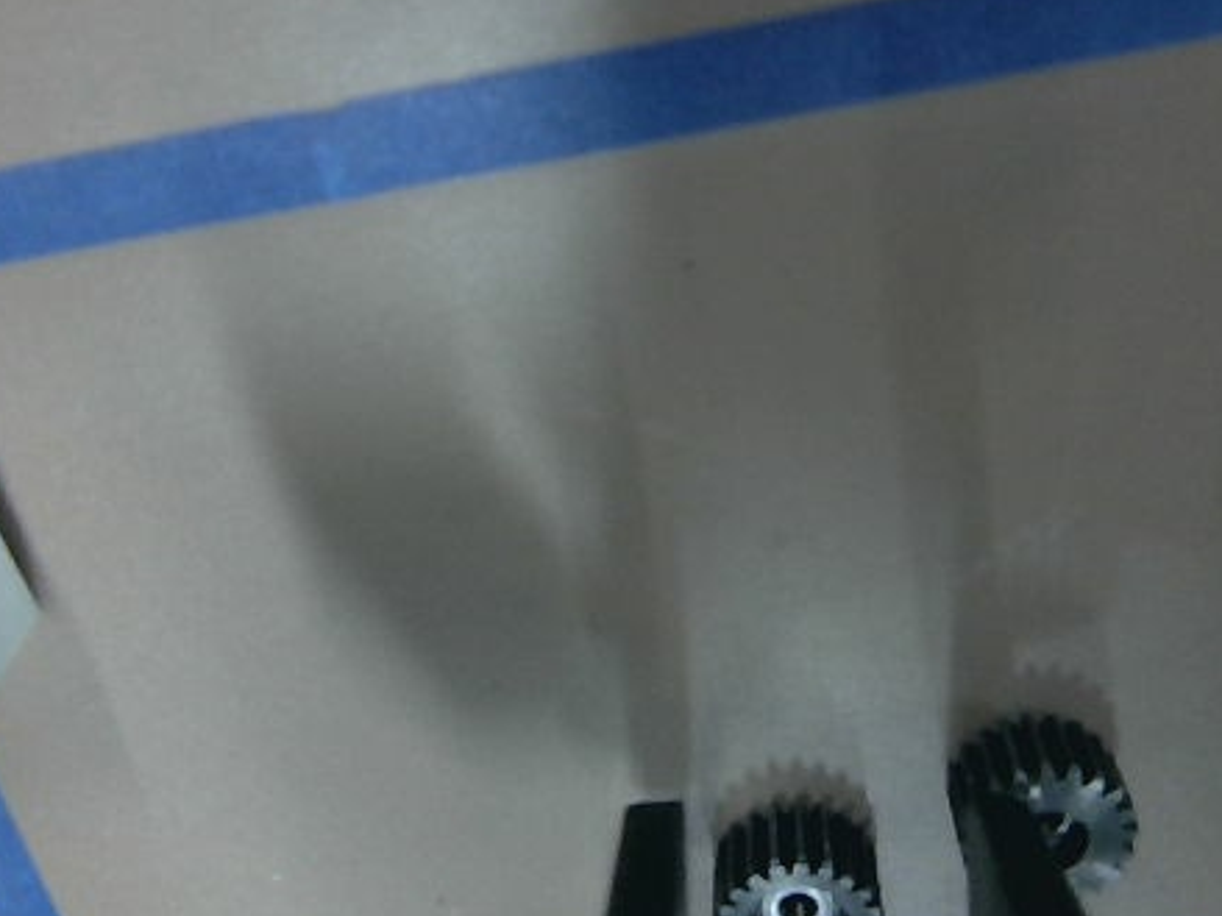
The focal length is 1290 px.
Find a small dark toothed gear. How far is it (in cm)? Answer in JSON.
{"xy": [794, 878], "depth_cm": 15.8}
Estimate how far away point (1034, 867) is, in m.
0.14
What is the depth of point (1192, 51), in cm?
13.1
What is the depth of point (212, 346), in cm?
14.2
